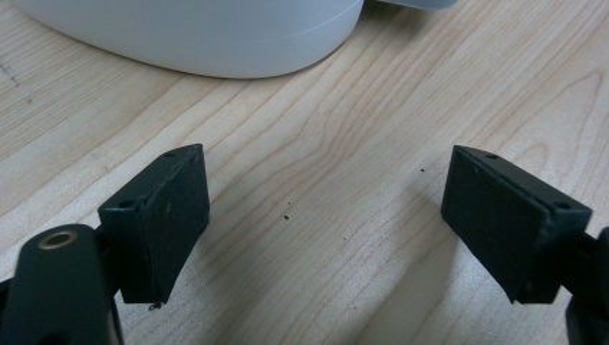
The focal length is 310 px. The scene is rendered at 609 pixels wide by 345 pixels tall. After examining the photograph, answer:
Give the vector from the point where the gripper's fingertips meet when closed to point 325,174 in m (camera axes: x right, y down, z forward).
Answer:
(-0.003, -0.001, -0.004)

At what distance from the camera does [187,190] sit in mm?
79

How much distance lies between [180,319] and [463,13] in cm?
16.7

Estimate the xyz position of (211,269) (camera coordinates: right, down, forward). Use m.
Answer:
(-0.028, 0.029, 0.094)

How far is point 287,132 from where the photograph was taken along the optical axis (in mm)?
114

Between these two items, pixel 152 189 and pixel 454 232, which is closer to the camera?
pixel 152 189

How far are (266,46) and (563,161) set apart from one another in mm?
113

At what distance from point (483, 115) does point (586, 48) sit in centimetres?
6.4

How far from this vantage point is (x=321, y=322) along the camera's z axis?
8.8 centimetres

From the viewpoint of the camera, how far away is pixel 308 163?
0.11 metres

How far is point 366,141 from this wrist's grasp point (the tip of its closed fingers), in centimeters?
1.8

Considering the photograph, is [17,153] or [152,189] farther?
[17,153]

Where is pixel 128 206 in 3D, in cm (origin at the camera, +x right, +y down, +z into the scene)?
(-3.5, 0.7, 6.2)

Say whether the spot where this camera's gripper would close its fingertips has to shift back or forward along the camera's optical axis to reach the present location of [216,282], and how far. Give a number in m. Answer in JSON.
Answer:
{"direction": "back", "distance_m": 0.019}

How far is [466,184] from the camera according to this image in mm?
84

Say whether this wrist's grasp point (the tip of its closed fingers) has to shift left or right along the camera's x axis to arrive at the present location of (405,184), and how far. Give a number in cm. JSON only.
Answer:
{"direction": "right", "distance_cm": 2.5}

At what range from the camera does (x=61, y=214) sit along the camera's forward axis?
0.10 m

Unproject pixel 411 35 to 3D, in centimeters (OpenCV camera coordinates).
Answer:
(4.7, -6.0, 13.6)

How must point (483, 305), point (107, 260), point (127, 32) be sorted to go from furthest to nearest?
point (127, 32), point (483, 305), point (107, 260)

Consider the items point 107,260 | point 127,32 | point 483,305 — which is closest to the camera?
point 107,260

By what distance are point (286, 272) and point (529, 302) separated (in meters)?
0.06

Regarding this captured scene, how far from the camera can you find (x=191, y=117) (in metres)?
0.12

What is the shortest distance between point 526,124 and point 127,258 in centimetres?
13.6

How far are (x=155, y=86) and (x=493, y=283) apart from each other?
137 millimetres

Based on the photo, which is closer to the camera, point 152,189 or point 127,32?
point 152,189

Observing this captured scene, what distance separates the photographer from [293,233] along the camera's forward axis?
0.10 meters

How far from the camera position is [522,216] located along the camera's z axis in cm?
6.7
